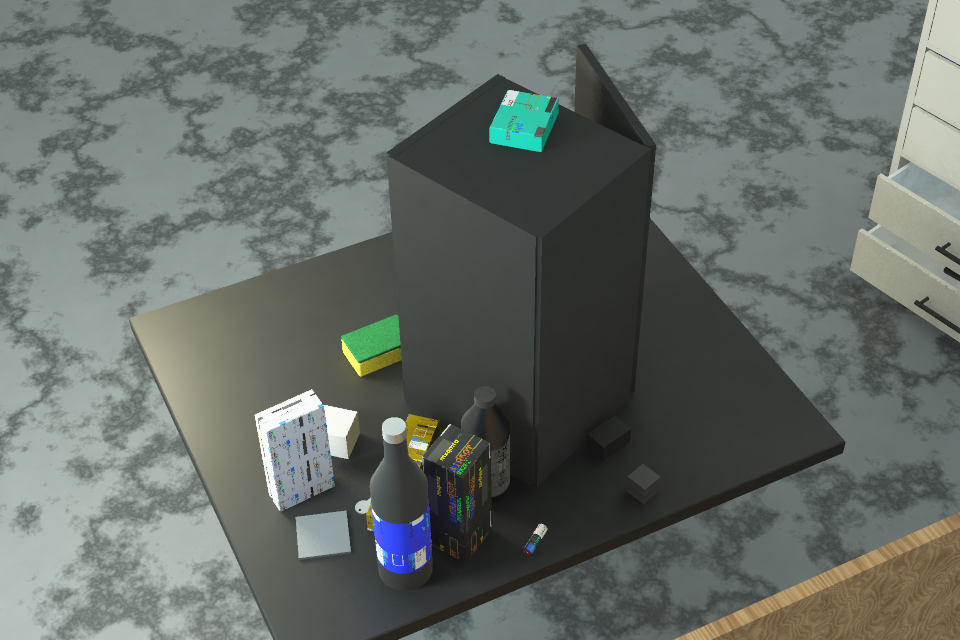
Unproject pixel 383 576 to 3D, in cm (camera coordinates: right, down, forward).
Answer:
(-13.3, 35.4, 206.2)

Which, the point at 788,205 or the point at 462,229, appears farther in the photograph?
the point at 788,205

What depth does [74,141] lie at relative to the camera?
12.658 feet

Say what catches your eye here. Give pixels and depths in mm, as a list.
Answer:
- sponge (373, 346): 2344 mm

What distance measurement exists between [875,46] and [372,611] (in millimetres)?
2668

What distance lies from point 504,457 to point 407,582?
0.727ft

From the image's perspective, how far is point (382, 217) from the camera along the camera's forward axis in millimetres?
3630

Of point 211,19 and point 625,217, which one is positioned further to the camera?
point 211,19

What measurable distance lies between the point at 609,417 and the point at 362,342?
405mm

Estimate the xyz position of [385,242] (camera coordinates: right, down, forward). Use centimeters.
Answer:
(-16.2, -13.3, 257.1)

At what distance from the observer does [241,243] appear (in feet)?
11.71

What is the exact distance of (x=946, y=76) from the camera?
309.1cm

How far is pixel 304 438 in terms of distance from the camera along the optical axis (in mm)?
2089

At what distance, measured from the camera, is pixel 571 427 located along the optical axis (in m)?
2.19

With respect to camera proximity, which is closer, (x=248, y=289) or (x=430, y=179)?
(x=430, y=179)

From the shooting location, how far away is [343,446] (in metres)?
2.21

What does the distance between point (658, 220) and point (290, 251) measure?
886mm

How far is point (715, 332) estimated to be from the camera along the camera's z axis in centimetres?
240.7
